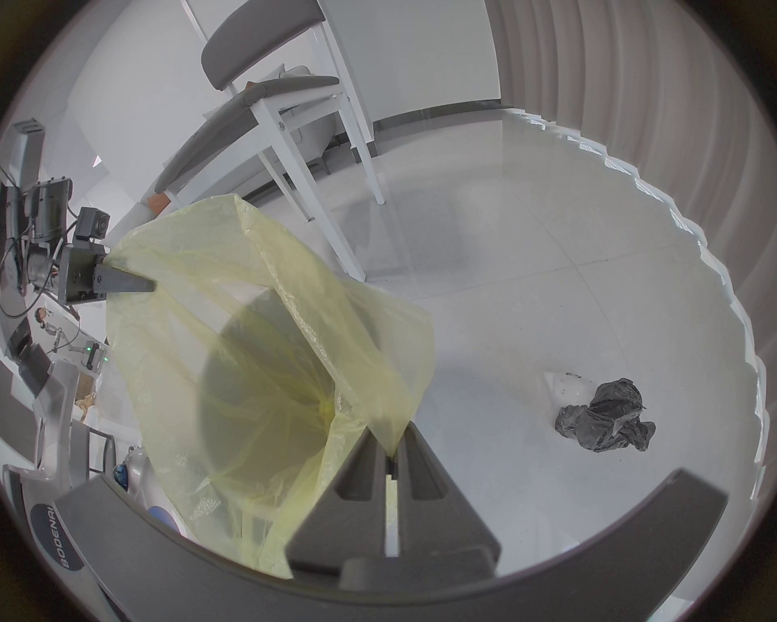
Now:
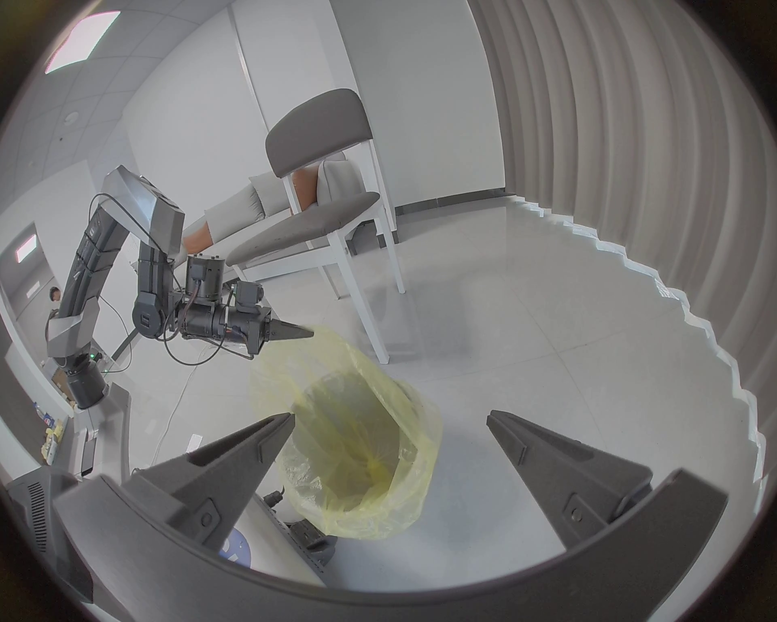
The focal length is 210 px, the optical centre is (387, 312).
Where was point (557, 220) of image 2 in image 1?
[561, 133]
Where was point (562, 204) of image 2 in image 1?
[568, 117]
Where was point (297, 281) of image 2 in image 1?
[266, 213]
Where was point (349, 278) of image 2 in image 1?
[292, 166]
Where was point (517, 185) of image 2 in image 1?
[515, 95]
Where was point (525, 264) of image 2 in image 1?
[528, 170]
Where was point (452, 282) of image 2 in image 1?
[441, 187]
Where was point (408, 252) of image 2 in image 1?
[389, 164]
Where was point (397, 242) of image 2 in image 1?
[375, 154]
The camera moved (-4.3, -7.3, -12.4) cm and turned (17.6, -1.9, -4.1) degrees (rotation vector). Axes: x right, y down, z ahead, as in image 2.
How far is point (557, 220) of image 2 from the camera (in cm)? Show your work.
Same point in image 1: (561, 133)
Lens distortion: too large to triangulate
Depth ≈ 114.6 cm
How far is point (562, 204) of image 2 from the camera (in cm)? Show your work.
Same point in image 1: (568, 117)
Lens distortion: too large to triangulate
Depth ≈ 105.8 cm
